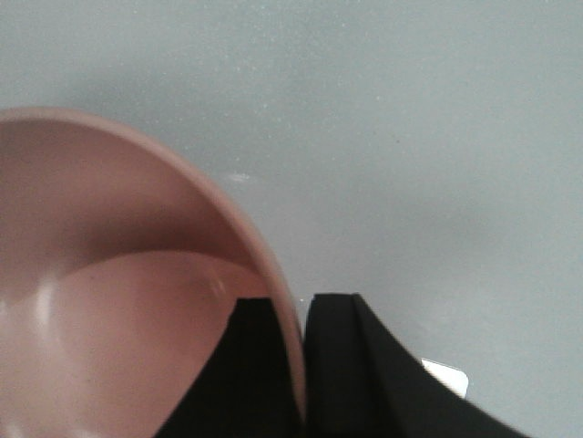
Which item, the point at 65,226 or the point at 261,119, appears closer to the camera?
the point at 65,226

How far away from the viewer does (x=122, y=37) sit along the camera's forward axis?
0.631 feet

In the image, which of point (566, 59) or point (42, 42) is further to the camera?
point (42, 42)

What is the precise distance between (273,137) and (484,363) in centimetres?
12.0

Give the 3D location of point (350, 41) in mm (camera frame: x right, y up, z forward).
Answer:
(25, 67, 182)

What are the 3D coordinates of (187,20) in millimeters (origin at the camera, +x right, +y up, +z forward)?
(-43, 79, 189)

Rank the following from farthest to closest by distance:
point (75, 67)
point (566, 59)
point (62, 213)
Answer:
point (75, 67)
point (566, 59)
point (62, 213)

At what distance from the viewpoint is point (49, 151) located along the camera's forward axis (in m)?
0.12

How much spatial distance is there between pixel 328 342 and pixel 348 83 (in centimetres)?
11.9

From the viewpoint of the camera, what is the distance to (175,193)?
0.14 metres

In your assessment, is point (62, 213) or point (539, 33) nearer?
point (62, 213)

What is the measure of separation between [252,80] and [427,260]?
101 mm

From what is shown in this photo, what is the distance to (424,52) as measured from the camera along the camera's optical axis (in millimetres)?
179

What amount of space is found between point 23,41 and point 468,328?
0.22 m

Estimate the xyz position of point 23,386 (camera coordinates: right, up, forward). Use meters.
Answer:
(-0.083, -0.056, 0.142)

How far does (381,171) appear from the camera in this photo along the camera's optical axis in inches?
7.07

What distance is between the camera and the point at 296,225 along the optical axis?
0.601 ft

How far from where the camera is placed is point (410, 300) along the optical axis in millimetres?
177

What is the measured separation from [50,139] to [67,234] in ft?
0.12

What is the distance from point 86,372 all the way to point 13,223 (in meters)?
0.05

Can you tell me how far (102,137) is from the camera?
0.393 ft

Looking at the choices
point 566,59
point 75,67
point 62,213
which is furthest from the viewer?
point 75,67

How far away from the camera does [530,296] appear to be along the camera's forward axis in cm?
17.1
